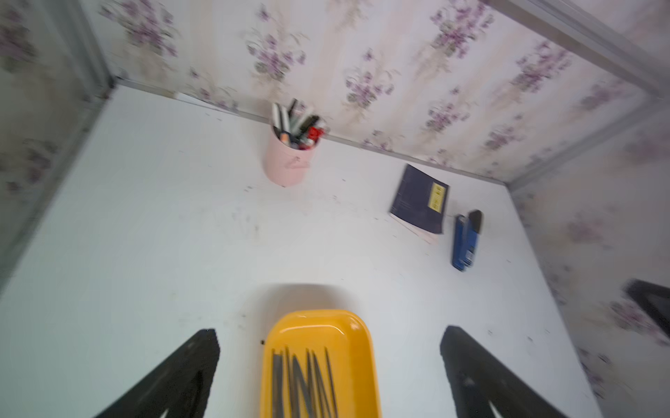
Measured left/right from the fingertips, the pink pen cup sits 82 millimetres left.
